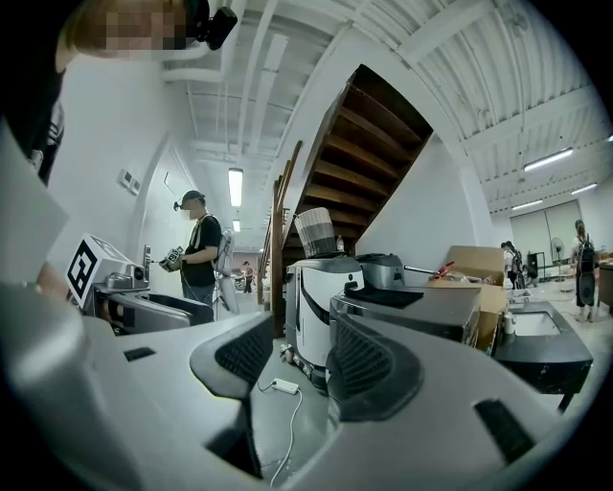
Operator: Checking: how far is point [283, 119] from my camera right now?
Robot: about 130.4 cm
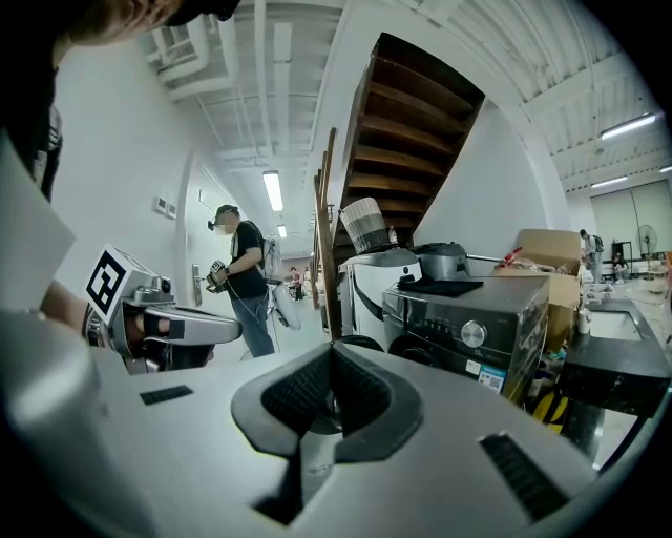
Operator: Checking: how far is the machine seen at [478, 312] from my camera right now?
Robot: about 30.6 cm
